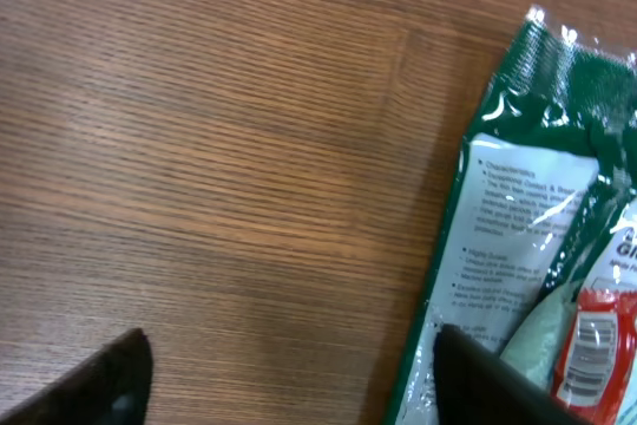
How far is the green package at pixel (566, 102) displaced sideways from the gripper fingers? Use a full sentence. Measured left/right from the fingertips, the green package at pixel (566, 102) sits 108 mm to the right.
how far away is the green package at pixel (566, 102) from the camera in this shot
Use a full sentence. Seen from the camera, the green package at pixel (566, 102) lies at a depth of 149 mm.
To line the tool tip up with the green package at pixel (566, 102), do you move up or down in the image? Use a full sentence. To point straight at the green package at pixel (566, 102), the robot's hand shifts in its camera picture up.
